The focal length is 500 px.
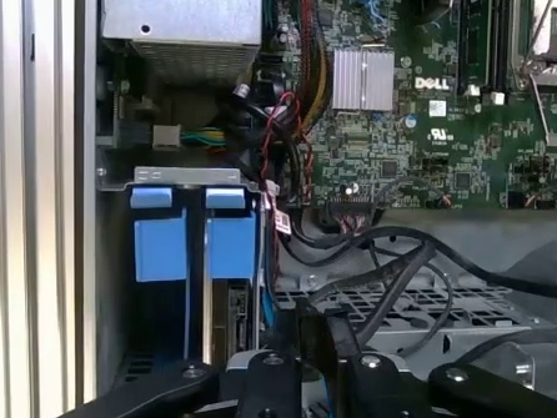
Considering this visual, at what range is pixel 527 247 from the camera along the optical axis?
39.7 cm

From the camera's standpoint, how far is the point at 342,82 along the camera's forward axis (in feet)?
1.117

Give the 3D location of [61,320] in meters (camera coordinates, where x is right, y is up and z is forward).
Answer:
(-0.156, -0.080, 0.358)

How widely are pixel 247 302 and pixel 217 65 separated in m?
0.115

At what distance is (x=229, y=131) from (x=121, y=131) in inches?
3.31

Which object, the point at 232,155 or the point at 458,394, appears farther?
the point at 232,155

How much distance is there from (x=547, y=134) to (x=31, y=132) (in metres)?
0.380

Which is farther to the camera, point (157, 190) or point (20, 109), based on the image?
point (20, 109)

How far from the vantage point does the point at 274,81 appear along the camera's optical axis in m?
0.312

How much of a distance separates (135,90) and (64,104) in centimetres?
14.6

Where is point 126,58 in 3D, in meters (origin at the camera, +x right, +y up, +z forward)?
(-0.069, 0.068, 0.219)

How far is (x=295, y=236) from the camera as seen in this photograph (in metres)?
0.354

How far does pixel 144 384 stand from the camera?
0.105m

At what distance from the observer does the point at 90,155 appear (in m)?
0.187

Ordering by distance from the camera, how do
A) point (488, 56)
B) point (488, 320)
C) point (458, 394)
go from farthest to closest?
1. point (488, 56)
2. point (488, 320)
3. point (458, 394)

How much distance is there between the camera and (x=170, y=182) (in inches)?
8.06

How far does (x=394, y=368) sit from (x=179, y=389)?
4.8cm

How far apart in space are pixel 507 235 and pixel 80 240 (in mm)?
327

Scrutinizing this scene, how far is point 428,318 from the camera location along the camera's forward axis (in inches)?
12.26

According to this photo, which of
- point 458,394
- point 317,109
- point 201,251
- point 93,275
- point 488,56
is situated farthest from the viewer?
point 488,56

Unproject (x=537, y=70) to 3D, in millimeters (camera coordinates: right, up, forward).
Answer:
(192, 102, 360)

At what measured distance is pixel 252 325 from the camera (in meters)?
0.228
